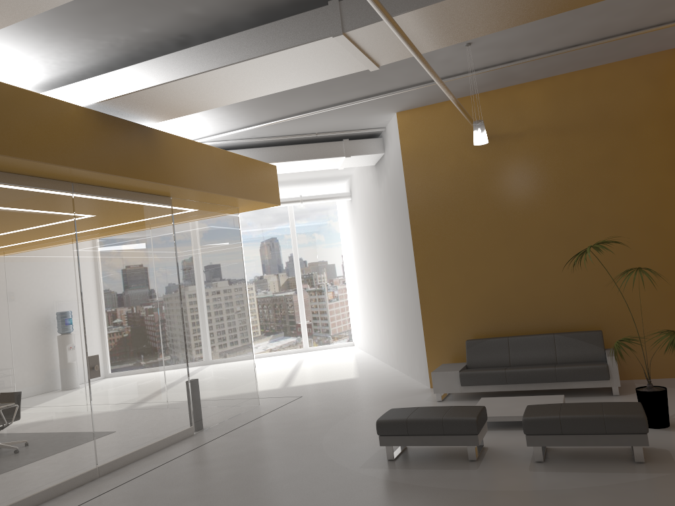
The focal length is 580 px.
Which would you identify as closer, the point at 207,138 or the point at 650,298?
the point at 650,298

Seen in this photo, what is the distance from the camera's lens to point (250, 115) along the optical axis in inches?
348

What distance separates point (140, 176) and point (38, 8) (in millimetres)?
2674

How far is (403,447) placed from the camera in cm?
616

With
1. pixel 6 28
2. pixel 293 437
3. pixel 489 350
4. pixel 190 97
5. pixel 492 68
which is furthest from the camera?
pixel 489 350

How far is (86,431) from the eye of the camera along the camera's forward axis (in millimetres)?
6325

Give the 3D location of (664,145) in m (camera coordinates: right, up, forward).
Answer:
(4.52, 1.48, 8.09)

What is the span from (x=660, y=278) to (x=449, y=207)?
10.2ft

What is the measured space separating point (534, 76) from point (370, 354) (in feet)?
27.0

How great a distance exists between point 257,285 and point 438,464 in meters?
12.1

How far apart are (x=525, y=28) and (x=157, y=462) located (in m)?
6.60

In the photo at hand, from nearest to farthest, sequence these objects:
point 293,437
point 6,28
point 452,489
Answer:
point 452,489, point 6,28, point 293,437

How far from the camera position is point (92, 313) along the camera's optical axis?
662 centimetres

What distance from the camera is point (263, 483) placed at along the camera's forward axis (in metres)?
5.53

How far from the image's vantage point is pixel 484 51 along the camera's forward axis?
7.37m

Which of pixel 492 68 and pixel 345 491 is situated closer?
pixel 345 491

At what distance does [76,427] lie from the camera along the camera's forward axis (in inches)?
245

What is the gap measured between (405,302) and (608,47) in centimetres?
508

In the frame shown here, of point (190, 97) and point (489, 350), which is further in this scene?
point (489, 350)

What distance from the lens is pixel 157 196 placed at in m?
7.90

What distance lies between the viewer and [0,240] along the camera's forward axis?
18.7ft

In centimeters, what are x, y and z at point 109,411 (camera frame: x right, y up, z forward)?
(-260, -181, 667)

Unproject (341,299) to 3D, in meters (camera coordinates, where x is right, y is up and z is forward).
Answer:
(0.11, -1.38, 17.37)
